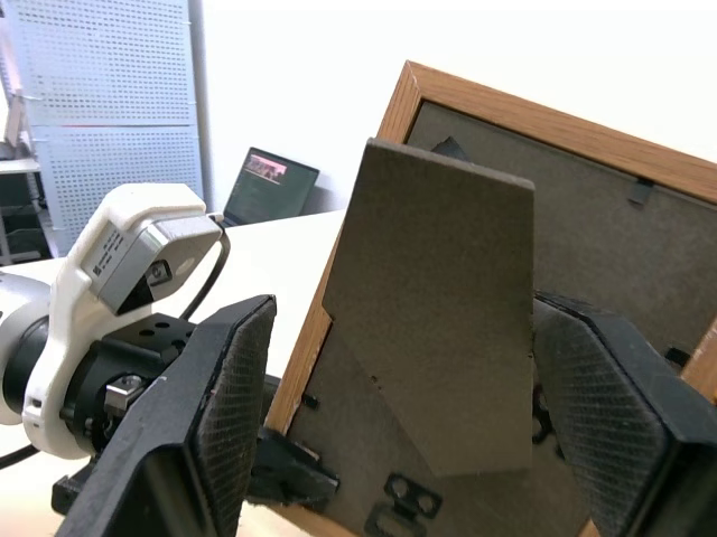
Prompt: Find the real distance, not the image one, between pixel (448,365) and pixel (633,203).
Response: 75 millimetres

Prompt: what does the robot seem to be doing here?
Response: it looks like it's handling the support flap on the back of a wooden picture frame.

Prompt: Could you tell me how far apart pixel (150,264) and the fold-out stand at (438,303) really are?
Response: 97 millimetres

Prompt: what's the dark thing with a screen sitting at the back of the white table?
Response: it's an open laptop.

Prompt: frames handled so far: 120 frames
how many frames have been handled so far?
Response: 120 frames have been handled so far.

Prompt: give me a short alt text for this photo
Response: robot gripper at the back of a wooden picture frame

